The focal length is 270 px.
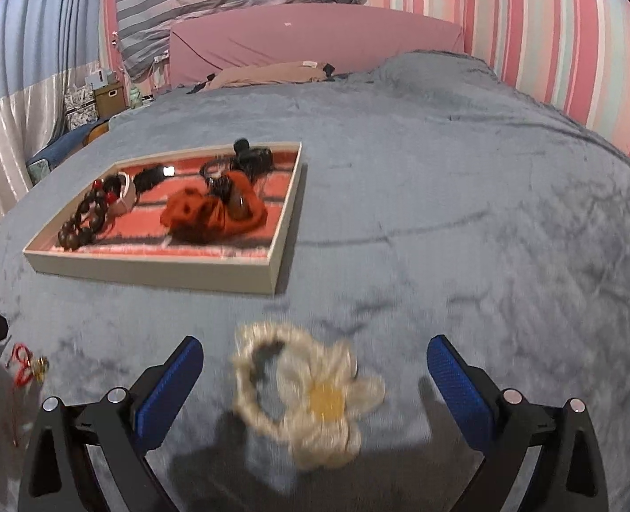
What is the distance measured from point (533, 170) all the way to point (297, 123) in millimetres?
471

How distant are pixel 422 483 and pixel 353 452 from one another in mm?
43

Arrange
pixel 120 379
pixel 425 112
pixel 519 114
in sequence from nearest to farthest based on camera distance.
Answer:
pixel 120 379
pixel 519 114
pixel 425 112

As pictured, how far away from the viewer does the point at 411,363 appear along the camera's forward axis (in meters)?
0.15

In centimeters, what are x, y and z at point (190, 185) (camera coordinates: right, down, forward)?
(-17.0, -9.7, 33.7)

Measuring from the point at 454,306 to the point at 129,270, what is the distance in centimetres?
25.4

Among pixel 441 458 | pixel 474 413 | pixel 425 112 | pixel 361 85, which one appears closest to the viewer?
pixel 474 413

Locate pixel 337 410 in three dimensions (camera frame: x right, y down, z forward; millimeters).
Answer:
(11, 74, 116)

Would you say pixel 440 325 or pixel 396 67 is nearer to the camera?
pixel 440 325

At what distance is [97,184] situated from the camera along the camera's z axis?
10.29 inches

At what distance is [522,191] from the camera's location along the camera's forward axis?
289 mm

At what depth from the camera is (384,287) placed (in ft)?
0.66

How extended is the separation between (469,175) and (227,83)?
1.37 meters

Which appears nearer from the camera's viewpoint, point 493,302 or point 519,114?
point 493,302

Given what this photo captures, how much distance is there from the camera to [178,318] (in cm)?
17.7

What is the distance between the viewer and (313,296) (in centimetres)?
19.7

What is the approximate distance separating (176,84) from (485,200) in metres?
1.98

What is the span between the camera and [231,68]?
137.6 centimetres

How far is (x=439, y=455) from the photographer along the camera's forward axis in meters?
0.11

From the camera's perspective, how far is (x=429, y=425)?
121 millimetres

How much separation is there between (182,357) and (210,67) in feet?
6.33

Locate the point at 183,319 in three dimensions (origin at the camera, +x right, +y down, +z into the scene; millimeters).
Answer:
(-94, 45, 177)

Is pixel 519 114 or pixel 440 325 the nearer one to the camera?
pixel 440 325
